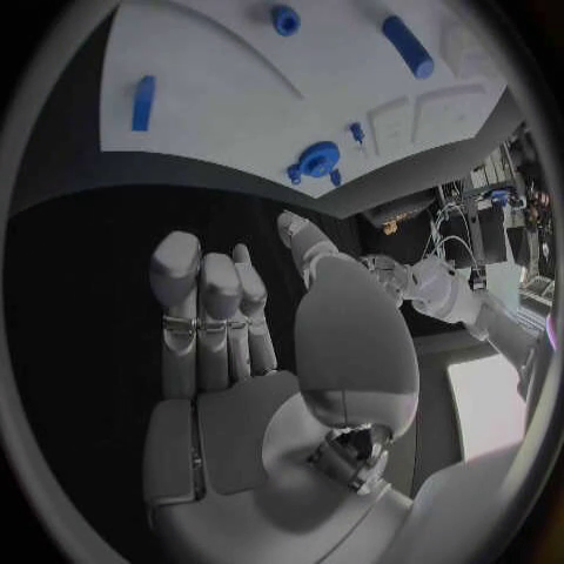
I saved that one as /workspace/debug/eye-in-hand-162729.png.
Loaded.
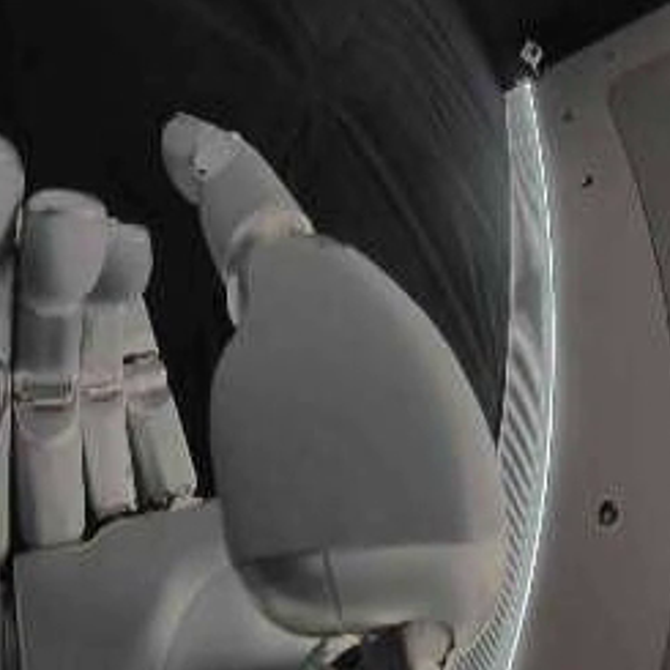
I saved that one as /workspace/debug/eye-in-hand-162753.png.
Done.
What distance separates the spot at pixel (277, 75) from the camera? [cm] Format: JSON {"answer_cm": 87.1}
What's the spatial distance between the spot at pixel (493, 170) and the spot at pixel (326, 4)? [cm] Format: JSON {"answer_cm": 137.0}
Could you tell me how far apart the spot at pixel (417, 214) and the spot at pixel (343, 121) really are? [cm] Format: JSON {"answer_cm": 39.5}
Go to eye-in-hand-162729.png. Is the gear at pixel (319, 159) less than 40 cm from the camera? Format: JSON {"answer": true}
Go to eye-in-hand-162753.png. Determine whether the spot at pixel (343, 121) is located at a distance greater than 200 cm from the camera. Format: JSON {"answer": false}
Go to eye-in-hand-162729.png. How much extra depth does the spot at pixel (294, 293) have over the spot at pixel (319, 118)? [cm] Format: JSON {"answer_cm": 87.9}
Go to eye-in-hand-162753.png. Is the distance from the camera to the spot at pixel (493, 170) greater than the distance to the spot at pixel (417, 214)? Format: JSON {"answer": true}
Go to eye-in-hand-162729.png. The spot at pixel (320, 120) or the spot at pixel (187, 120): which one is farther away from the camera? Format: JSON {"answer": "spot at pixel (320, 120)"}
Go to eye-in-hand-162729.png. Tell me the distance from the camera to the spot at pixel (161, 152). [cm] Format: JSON {"answer_cm": 11.1}
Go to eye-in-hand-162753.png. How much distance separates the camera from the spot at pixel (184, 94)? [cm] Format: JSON {"answer_cm": 65.9}
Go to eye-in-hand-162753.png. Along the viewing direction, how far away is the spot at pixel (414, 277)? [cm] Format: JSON {"answer_cm": 122.7}
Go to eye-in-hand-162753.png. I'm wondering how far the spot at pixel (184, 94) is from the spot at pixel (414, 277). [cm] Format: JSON {"answer_cm": 83.7}
